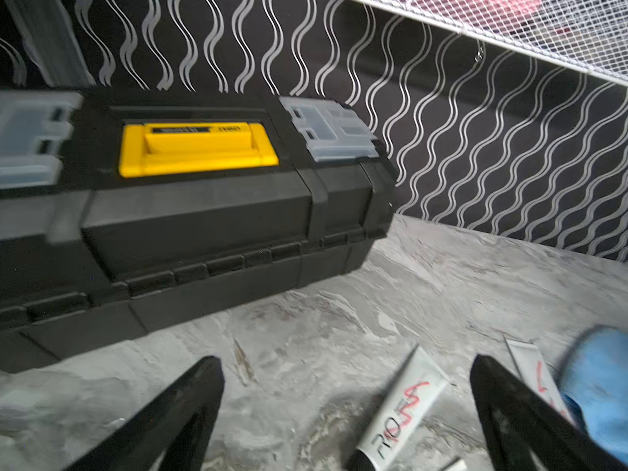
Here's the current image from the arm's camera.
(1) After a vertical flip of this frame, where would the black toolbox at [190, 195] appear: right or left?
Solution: left
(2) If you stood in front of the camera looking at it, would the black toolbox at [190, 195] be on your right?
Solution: yes
